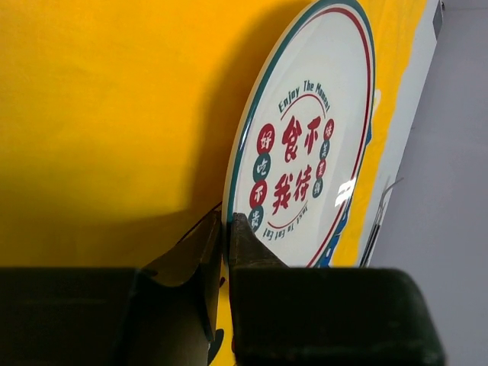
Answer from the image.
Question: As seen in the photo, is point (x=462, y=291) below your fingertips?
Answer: Yes.

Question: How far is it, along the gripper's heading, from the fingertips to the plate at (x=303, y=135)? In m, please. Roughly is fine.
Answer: About 0.08 meters along the axis.

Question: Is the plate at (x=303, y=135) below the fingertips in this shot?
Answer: No.

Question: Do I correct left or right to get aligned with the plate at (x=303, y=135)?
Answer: The plate at (x=303, y=135)? right.

